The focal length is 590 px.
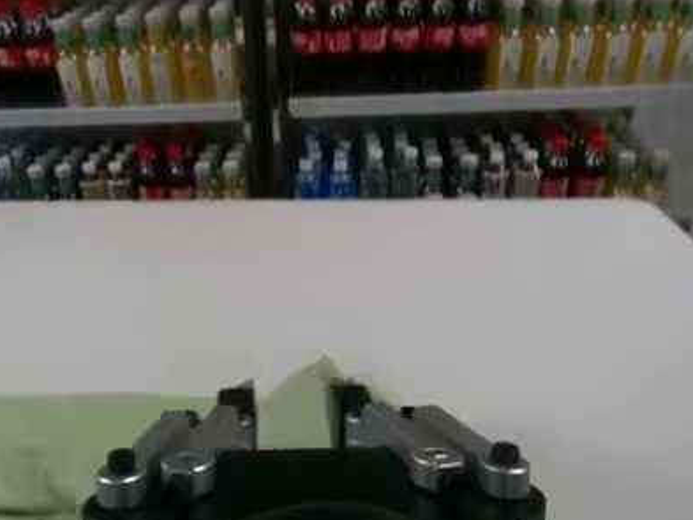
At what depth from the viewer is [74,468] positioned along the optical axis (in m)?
0.336

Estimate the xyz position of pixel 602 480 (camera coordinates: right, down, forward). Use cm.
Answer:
(14.4, 12.6, 34.7)

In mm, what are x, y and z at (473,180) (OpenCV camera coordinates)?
(292, -186, 1418)

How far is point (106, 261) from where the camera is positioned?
0.550m

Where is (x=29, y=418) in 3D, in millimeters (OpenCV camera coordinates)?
(-214, 107, 369)

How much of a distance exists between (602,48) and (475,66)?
10.15 inches

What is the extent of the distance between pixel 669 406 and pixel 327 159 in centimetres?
117.7

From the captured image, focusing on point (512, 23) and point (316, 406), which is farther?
point (512, 23)

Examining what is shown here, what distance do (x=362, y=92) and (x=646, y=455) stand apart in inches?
43.45

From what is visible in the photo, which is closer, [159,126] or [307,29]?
[307,29]

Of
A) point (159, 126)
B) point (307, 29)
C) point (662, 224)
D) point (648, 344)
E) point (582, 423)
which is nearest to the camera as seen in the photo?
point (582, 423)

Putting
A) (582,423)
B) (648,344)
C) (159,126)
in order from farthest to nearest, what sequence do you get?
(159,126), (648,344), (582,423)

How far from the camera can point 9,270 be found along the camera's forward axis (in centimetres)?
53.5

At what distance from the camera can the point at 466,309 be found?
49.2cm

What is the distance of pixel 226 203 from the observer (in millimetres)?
667

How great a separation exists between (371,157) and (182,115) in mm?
451

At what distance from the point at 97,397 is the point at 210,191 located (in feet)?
3.581

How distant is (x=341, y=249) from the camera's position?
0.575 metres

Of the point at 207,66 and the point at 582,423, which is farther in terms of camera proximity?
the point at 207,66

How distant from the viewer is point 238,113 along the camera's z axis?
1.332 metres

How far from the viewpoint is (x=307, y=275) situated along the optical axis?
1.746 feet

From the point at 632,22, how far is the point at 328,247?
105.6cm

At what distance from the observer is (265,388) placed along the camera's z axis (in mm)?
403
